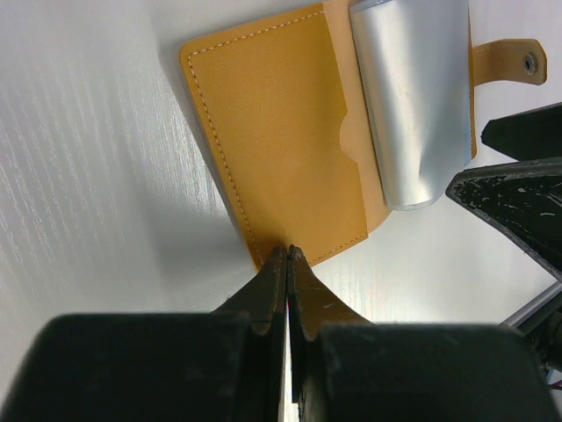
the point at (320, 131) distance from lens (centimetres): 14.5
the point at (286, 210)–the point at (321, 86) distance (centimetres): 5.3
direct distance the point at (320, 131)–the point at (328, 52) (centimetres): 3.1
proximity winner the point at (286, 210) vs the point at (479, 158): point at (286, 210)
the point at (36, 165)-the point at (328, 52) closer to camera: point at (36, 165)
